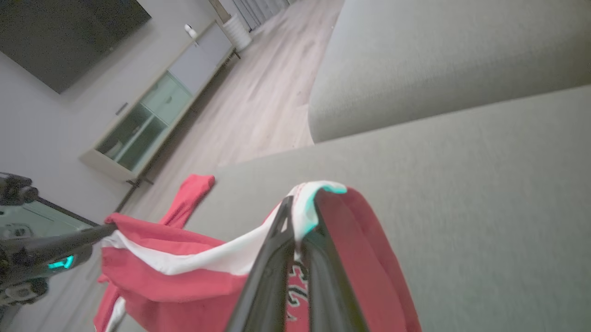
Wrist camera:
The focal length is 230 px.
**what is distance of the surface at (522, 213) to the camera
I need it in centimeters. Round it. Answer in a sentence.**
The distance from the camera to the surface at (522, 213) is 20 centimeters.

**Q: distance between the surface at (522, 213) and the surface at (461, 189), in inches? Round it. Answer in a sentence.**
The distance of the surface at (522, 213) from the surface at (461, 189) is about 2 inches.

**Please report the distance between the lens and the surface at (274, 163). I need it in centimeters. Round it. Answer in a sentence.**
From the viewpoint of this photo, the surface at (274, 163) is 48 centimeters away.

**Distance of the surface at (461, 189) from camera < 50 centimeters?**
yes

